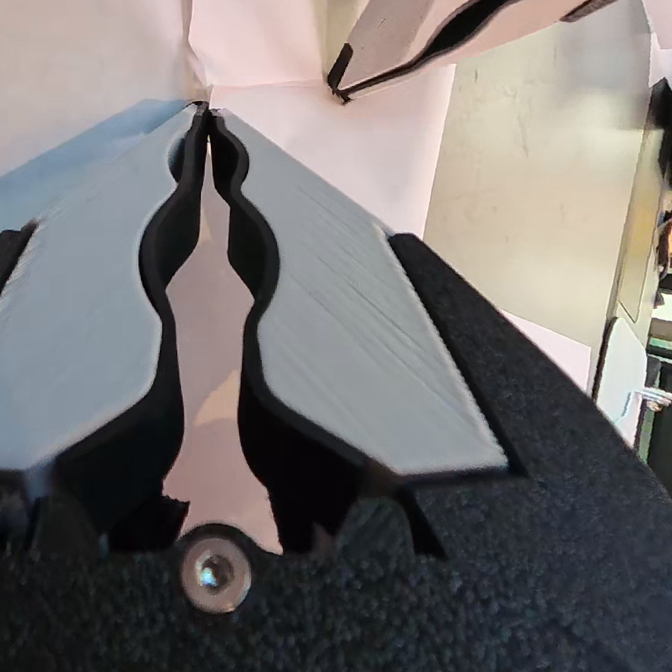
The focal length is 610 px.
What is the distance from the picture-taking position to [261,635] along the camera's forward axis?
55mm

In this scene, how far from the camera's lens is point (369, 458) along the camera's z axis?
72mm

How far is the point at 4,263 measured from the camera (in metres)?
0.083

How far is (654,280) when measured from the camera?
677 mm

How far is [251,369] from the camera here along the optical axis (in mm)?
76

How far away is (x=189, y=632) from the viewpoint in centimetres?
5.5

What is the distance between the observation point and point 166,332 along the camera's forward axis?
0.079 metres
